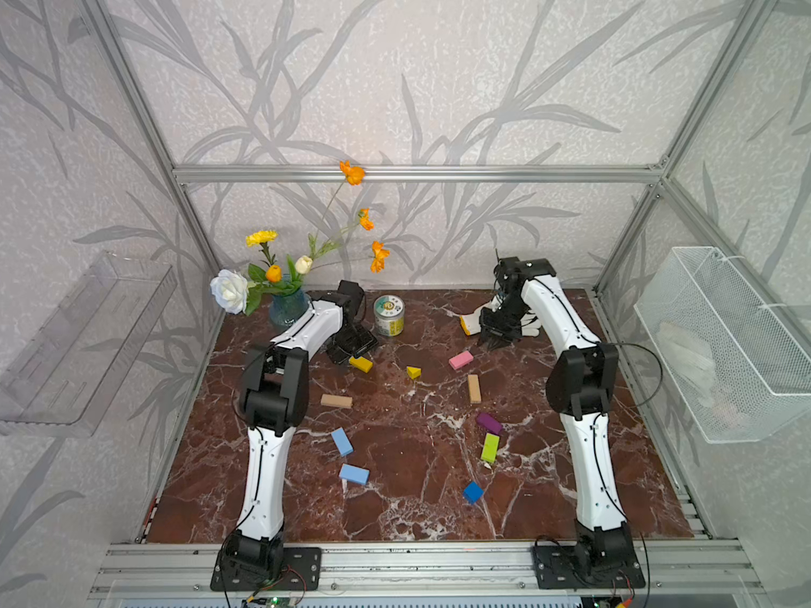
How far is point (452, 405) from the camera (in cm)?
98.1
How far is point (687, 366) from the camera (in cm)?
77.8
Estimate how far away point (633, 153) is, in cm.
94.8
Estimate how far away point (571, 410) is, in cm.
66.3
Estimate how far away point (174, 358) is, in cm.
101.2
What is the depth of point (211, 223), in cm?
109.0
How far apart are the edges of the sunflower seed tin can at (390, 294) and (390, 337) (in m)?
0.123
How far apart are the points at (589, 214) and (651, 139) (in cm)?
21.9
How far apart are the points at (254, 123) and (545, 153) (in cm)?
68.5
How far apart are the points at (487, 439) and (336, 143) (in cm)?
77.6
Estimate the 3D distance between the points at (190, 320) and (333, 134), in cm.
63.4
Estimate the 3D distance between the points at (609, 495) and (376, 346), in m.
0.553
